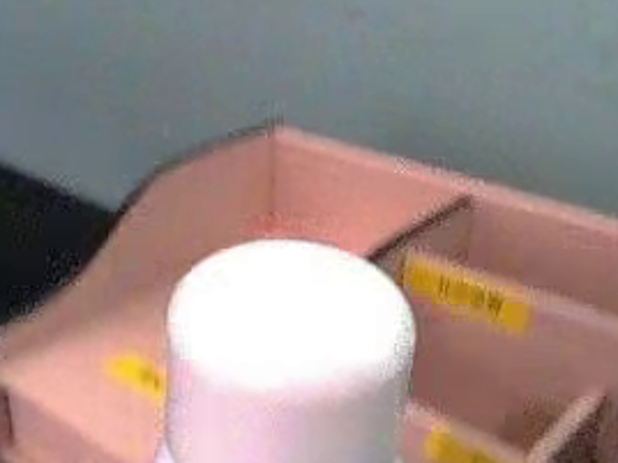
Operator: Is pixel <333, 107> further away from the camera than pixel <607, 86>?
(A) No (B) Yes
Robot: (B)
Operator: Is pixel <307, 300> further away from the camera than pixel <224, 70>?
(A) No (B) Yes
Robot: (A)
Operator: Is pixel <598, 289> further away from the camera than pixel <326, 196>?
(A) Yes (B) No
Robot: (B)
Operator: Camera-to-pixel <556, 176> range?
(A) 10.1 cm (B) 21.5 cm (C) 4.8 cm (D) 45.4 cm
Robot: (D)
Operator: Quick check: how far is pixel <607, 86> from pixel <326, 196>?
(A) 8.7 cm (B) 13.6 cm
Robot: (B)
